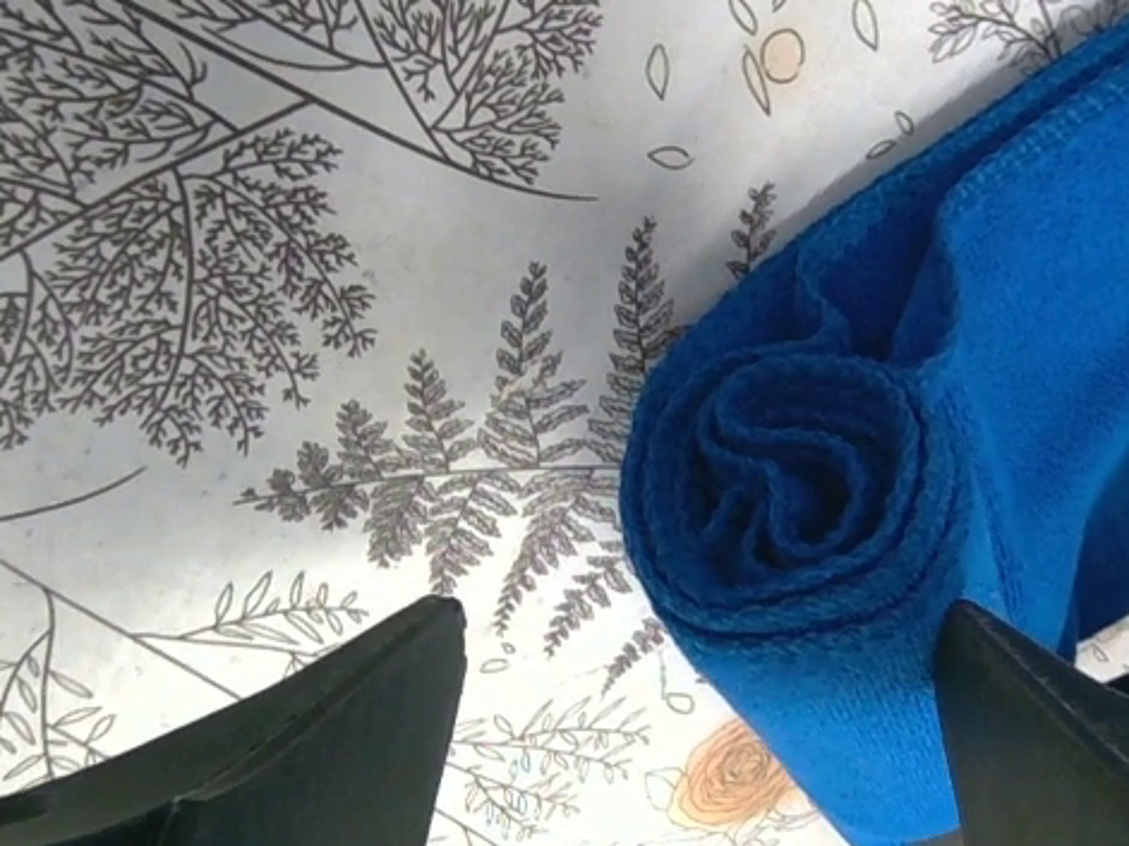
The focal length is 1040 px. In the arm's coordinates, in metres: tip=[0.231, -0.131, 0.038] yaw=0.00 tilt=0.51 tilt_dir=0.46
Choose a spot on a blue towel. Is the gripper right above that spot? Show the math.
Blue towel: pixel (1072, 348)
Where the gripper would land: (685, 604)
Error right in the picture ≈ 0.086 m
Error up in the picture ≈ 0.012 m
Picture right, in the arm's axes = (cos(yaw), sin(yaw)) = (cos(0.00), sin(0.00)) = (1.000, 0.000)
Picture up, in the arm's axes = (-sin(yaw), cos(yaw)) = (0.000, 1.000)
Move = error right × picture right + error up × picture up = 0.086 × (1.000, 0.000) + 0.012 × (0.000, 1.000) = (0.086, 0.012) m
Goal = tip + move = (0.231, -0.131) + (0.086, 0.012) = (0.317, -0.119) m
Distance to move = √(0.086² + 0.012²) = 0.087 m
Lined up (within 0.02 m)? 0.087 ≥ 0.02, so no
